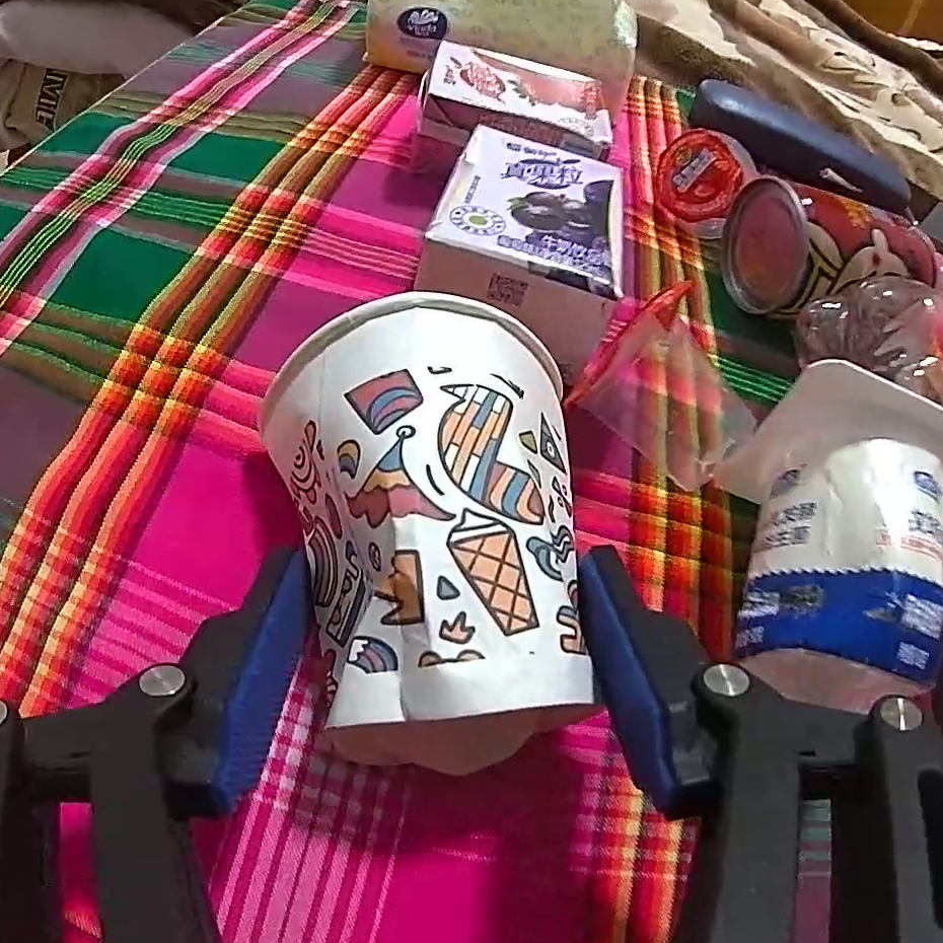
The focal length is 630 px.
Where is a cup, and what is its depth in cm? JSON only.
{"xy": [445, 499], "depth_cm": 9.6}
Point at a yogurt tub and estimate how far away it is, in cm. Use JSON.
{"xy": [851, 560], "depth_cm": 9.7}
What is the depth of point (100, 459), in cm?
13.3
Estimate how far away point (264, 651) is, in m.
0.084
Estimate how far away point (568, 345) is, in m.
0.158
